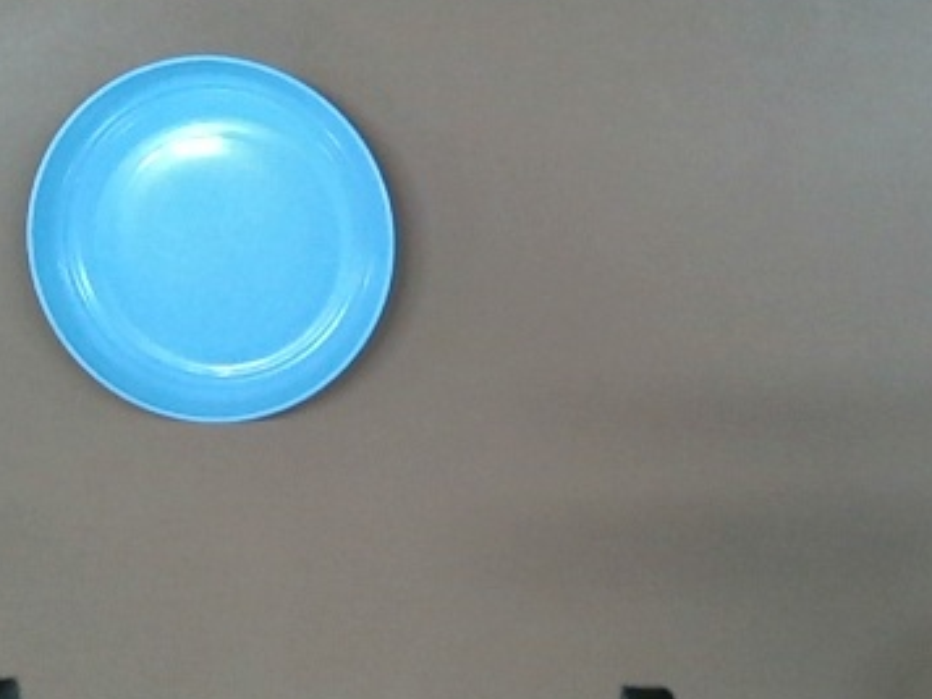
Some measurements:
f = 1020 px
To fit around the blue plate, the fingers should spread 7.9 inches.
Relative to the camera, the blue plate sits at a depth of 22.3 inches.
